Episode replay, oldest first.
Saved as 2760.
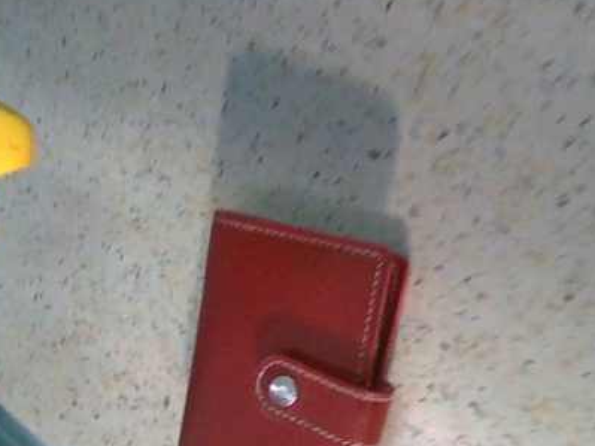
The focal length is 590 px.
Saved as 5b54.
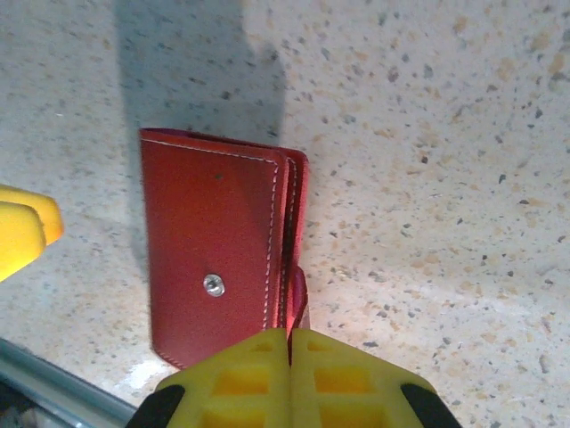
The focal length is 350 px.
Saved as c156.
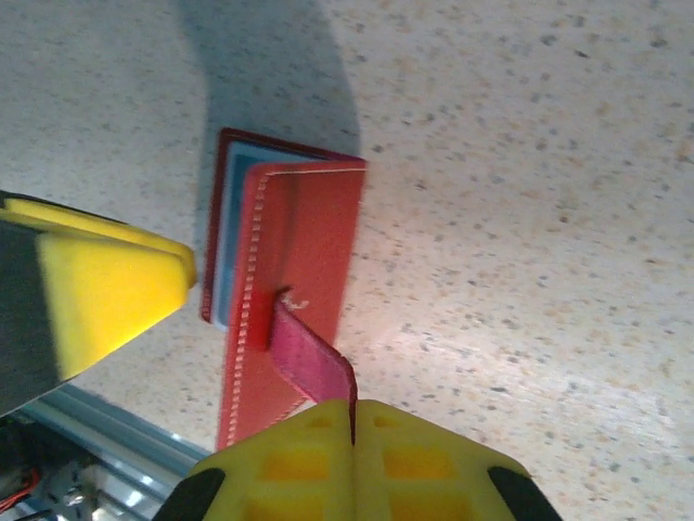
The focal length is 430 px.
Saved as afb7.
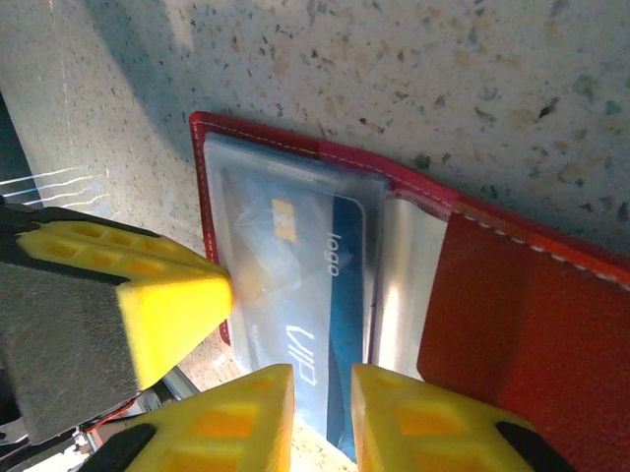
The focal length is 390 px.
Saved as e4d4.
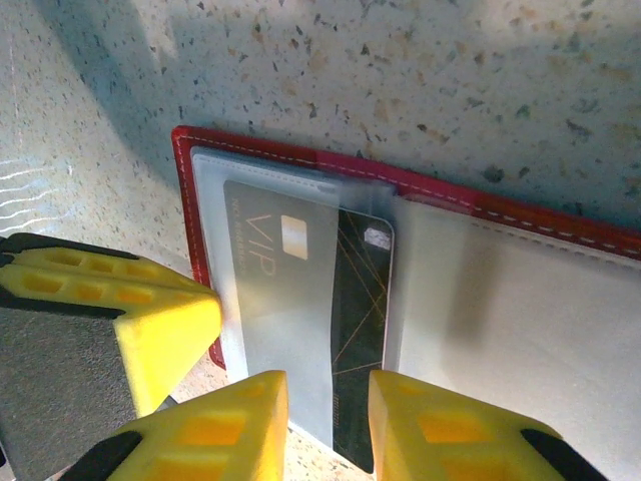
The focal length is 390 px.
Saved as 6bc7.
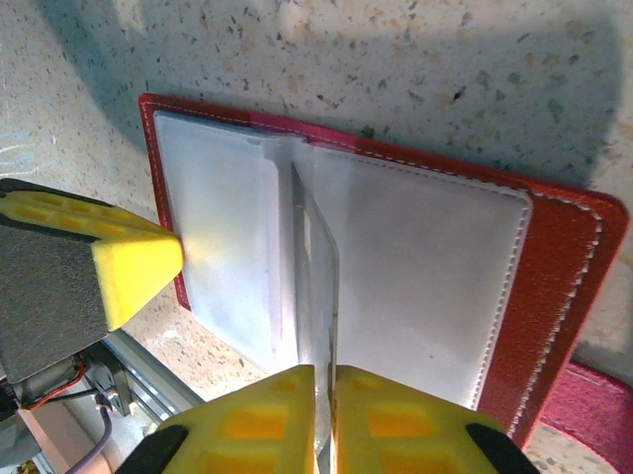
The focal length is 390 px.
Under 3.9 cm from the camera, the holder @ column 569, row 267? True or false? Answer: false
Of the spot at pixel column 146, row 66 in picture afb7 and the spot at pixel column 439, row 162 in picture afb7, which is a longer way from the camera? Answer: the spot at pixel column 146, row 66 in picture afb7
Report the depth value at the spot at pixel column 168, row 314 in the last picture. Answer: 22.8 cm
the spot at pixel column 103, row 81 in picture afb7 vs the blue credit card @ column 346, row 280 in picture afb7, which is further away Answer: the spot at pixel column 103, row 81 in picture afb7
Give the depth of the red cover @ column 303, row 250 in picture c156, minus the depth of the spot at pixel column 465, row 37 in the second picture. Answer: 5.6 cm
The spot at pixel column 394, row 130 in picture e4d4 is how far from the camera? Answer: 8.5 cm
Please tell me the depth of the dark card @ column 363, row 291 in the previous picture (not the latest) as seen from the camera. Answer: 9.4 cm
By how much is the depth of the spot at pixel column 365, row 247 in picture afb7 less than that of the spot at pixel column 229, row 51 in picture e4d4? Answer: 2.2 cm
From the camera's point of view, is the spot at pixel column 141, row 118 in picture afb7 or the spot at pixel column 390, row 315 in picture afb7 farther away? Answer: the spot at pixel column 141, row 118 in picture afb7
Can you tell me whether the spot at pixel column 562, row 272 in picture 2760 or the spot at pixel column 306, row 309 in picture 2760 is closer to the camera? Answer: the spot at pixel column 562, row 272 in picture 2760
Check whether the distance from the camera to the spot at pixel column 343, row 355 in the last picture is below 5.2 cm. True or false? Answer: false
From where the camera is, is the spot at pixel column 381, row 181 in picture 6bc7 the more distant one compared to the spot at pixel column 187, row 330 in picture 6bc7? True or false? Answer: false
